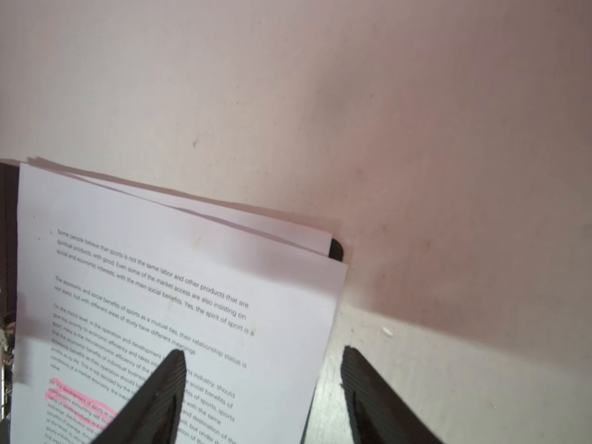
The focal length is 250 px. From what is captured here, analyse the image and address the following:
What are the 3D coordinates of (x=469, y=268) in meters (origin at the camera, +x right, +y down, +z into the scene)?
(0.067, 0.017, 0.108)

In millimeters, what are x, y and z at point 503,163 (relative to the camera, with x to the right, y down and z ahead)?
(74, -20, 102)

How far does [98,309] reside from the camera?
14.7cm

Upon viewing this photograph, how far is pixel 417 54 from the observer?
10.2cm

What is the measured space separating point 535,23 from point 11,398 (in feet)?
1.241

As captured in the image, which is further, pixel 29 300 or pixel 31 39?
pixel 29 300

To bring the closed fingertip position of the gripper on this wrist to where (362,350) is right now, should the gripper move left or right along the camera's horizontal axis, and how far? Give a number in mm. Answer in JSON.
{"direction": "right", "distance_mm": 44}

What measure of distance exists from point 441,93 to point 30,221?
24.7 centimetres

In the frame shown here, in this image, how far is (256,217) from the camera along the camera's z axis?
0.121m

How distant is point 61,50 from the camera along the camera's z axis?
0.430 ft

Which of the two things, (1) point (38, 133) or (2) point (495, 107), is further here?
(1) point (38, 133)

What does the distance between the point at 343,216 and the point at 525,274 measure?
0.067m

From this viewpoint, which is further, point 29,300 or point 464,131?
point 29,300

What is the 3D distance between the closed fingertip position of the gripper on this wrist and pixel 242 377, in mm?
51

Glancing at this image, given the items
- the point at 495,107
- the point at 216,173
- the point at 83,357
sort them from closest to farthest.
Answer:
the point at 495,107 → the point at 216,173 → the point at 83,357

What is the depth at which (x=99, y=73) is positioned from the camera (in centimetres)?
12.8

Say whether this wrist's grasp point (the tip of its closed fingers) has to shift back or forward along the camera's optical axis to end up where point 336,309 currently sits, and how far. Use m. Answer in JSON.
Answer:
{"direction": "forward", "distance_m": 0.026}

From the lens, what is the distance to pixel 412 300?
11.3cm

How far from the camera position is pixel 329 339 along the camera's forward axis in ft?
0.398

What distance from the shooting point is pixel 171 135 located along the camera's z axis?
12.4cm

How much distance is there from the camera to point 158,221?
0.429ft

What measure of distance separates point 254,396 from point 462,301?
10.8 cm

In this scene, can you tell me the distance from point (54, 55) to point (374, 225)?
206 millimetres

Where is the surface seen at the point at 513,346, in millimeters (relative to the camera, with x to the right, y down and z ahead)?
(82, 45, 108)

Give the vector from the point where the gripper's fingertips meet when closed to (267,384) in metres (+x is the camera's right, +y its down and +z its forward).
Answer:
(-0.001, 0.030, 0.037)

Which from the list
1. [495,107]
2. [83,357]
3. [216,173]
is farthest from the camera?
[83,357]
